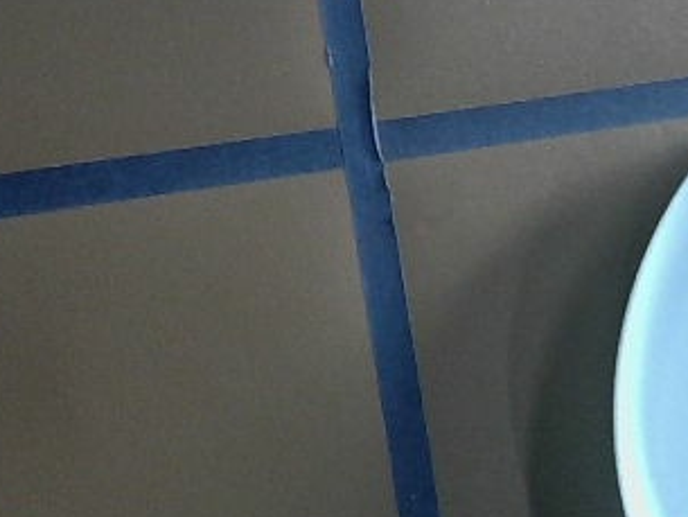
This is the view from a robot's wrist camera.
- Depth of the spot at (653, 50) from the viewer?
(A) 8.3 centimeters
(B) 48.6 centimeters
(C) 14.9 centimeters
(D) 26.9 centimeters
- (D) 26.9 centimeters
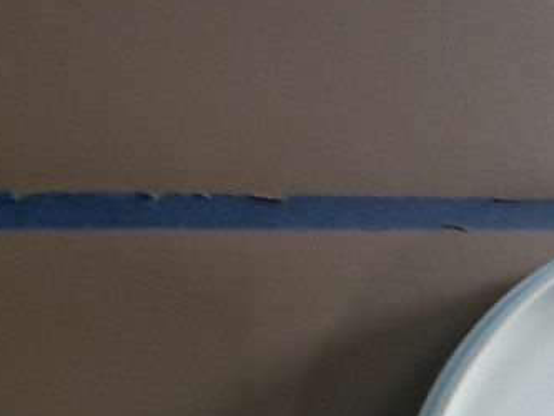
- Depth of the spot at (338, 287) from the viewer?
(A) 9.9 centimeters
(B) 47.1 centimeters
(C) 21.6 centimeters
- (C) 21.6 centimeters
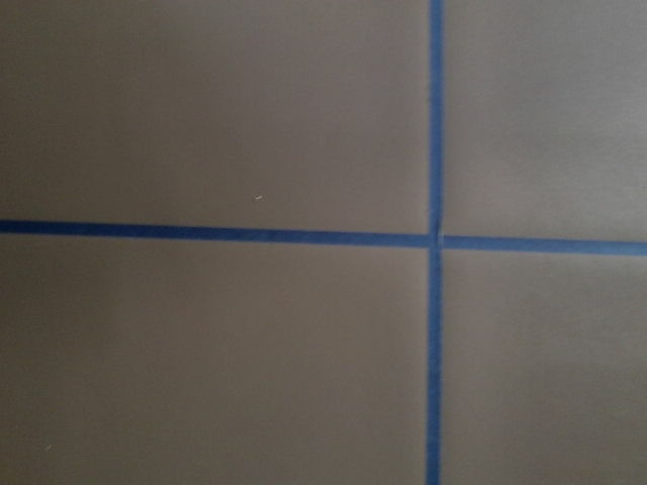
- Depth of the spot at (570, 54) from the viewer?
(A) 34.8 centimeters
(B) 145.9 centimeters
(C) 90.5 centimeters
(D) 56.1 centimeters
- (A) 34.8 centimeters
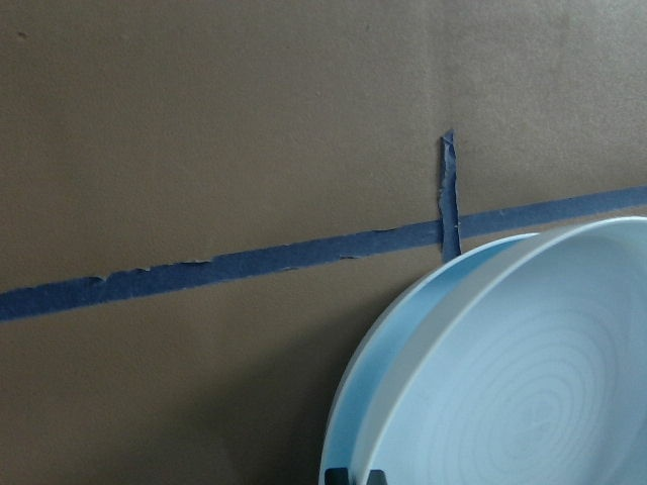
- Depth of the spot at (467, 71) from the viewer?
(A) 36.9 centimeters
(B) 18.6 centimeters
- (B) 18.6 centimeters
